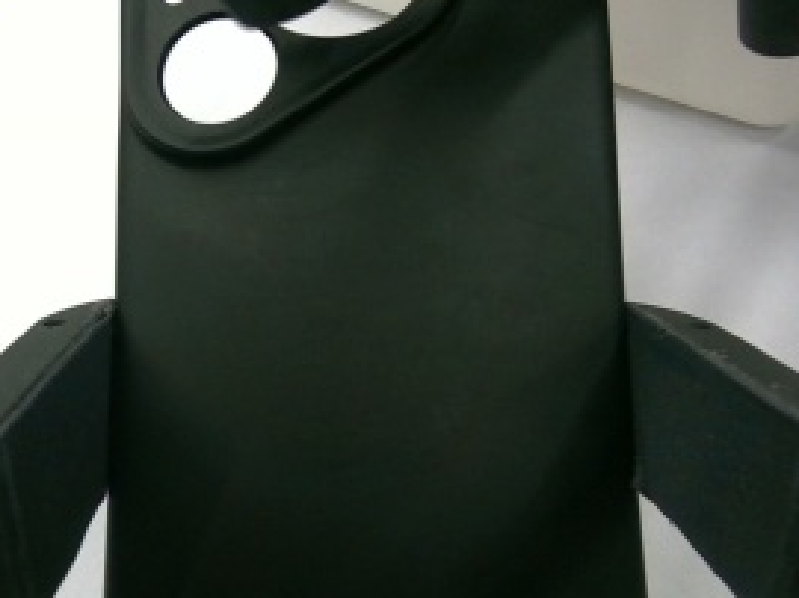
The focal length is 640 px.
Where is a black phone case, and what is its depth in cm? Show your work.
Pixel: (371, 495)
Edge pixels: (119, 293), (622, 293)
Size in the image = 622 - 119 = 503 px
Real size ~ 6.8 cm
Distance from the camera = focal length * real size / size in the image = 640 * 6.8 / 503 = 8.7 cm
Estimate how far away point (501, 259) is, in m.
0.09
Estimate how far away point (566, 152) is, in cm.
8.7
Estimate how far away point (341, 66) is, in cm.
9.1
